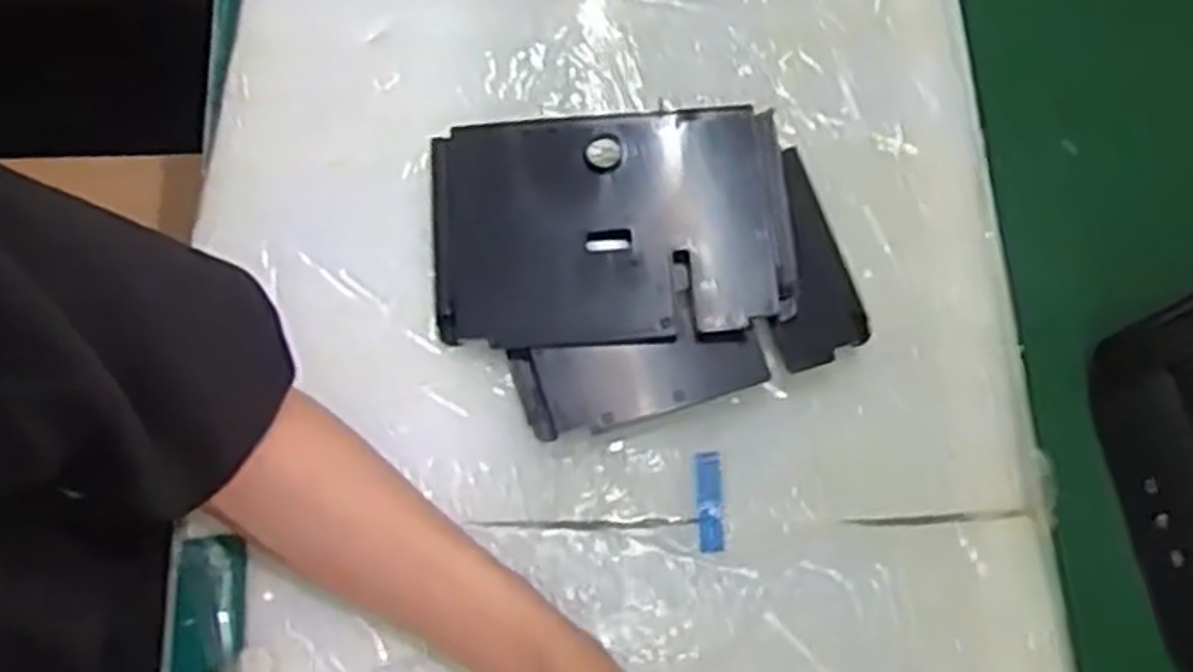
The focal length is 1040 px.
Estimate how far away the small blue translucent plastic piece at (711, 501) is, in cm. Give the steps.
Endpoints: (708, 452), (711, 552)
True size ≈ 5.0 cm
Apparent size = √((711 - 708)² + (552 - 452)²) = 100 px
Depth = focal length × true size / apparent size = 1040 × 5.0 / 100 = 52.0 cm
